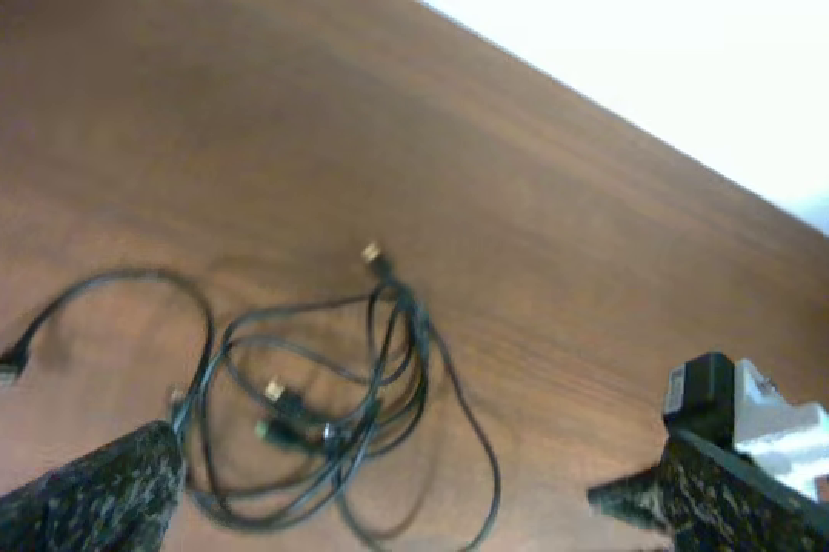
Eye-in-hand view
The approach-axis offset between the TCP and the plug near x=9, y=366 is 212 millimeters.
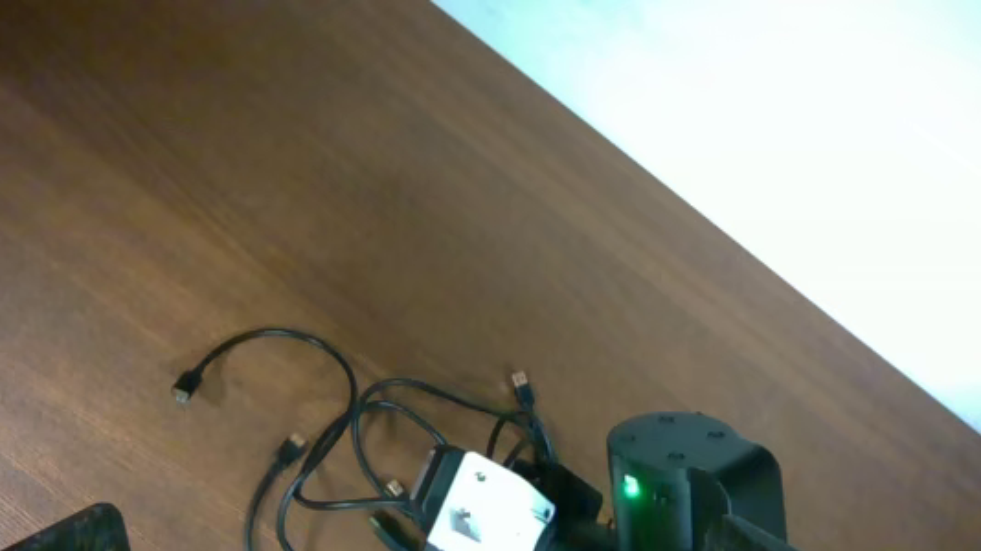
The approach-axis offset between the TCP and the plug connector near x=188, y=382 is 332 millimeters.
